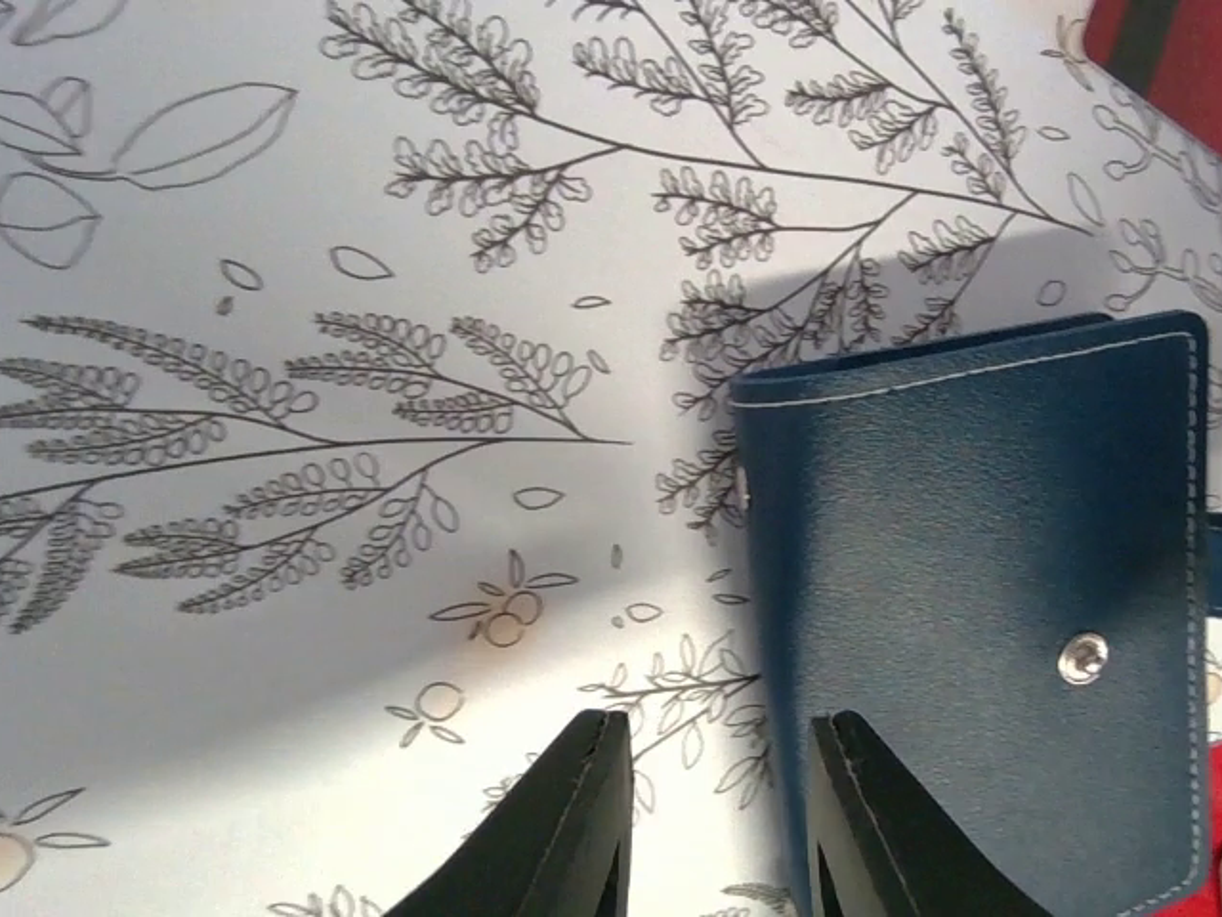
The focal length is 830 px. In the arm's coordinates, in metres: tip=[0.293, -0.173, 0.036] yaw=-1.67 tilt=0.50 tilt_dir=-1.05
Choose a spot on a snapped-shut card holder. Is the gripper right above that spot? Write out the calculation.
Snapped-shut card holder: at (976, 467)
Going straight down, the gripper lands at: (640, 661)
Offset right in the picture ≈ 0.044 m
Offset up in the picture ≈ 0.029 m
Picture right, in the arm's axes = (cos(yaw), sin(yaw)) = (cos(-1.67), sin(-1.67)) = (-0.099, -0.995)
Picture up, in the arm's axes = (-sin(yaw), cos(yaw)) = (0.995, -0.099)
Move = offset right × picture right + offset up × picture up = 0.044 × (-0.099, -0.995) + 0.029 × (0.995, -0.099) = (0.024, -0.047) m
Goal = tip + move = (0.293, -0.173) + (0.024, -0.047) = (0.317, -0.220) m
Length of the move = √(0.024² + (-0.047)²) = 0.053 m
Lined up (within 0.02 m)? 0.053 ≥ 0.02, so no
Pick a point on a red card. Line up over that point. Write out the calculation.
Red card: at (1190, 52)
Going straight down, the gripper lands at: (640, 661)
Offset right in the picture ≈ 0.106 m
Offset up in the picture ≈ 0.096 m
Picture right, in the arm's axes = (cos(yaw), sin(yaw)) = (cos(-1.67), sin(-1.67)) = (-0.099, -0.995)
Picture up, in the arm's axes = (-sin(yaw), cos(yaw)) = (0.995, -0.099)
Move = offset right × picture right + offset up × picture up = 0.106 × (-0.099, -0.995) + 0.096 × (0.995, -0.099) = (0.085, -0.115) m
Goal = tip + move = (0.293, -0.173) + (0.085, -0.115) = (0.378, -0.288) m
Length of the move = √(0.085² + (-0.115)²) = 0.143 m
Lined up before the move (within 0.02 m)? 0.143 ≥ 0.02, so no
